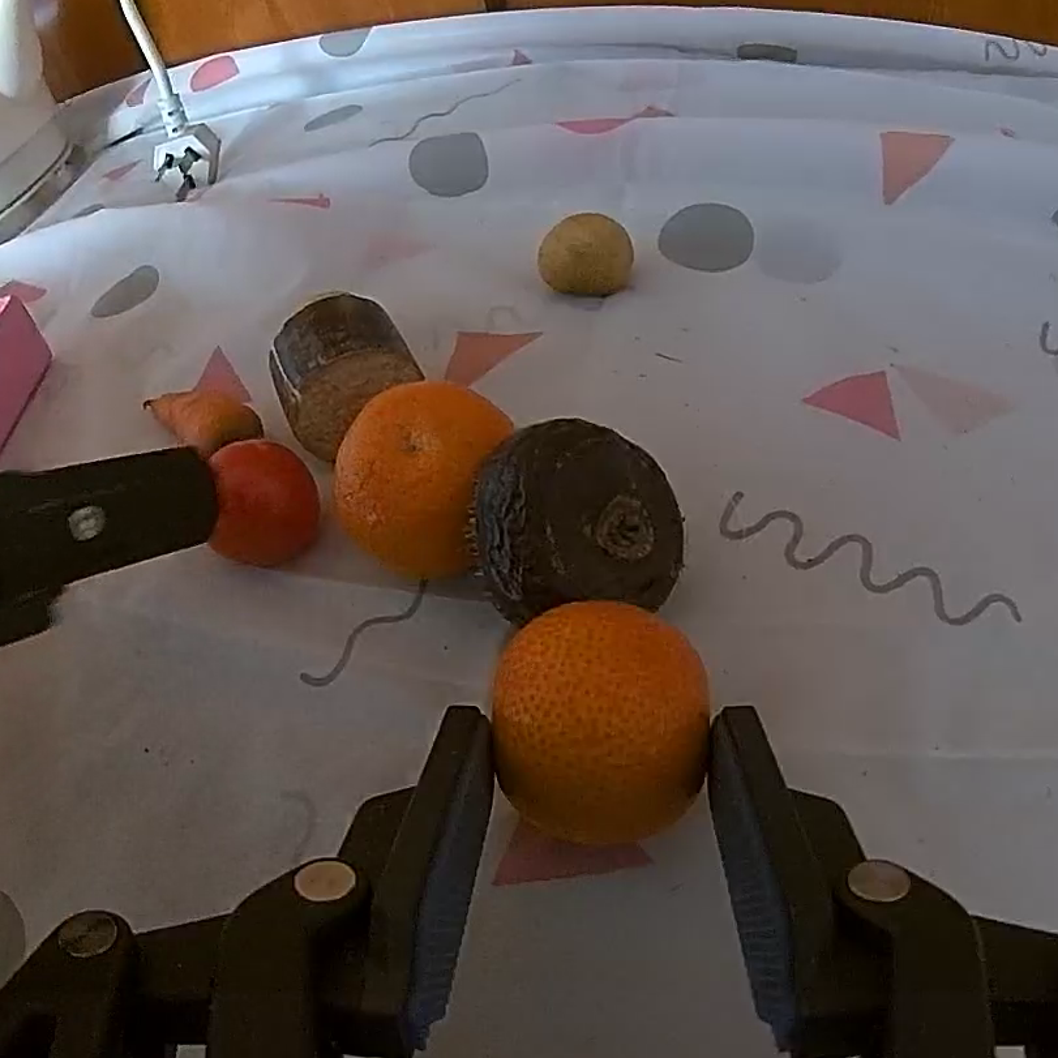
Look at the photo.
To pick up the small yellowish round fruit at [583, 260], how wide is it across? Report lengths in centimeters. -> Around 2.8 centimetres.
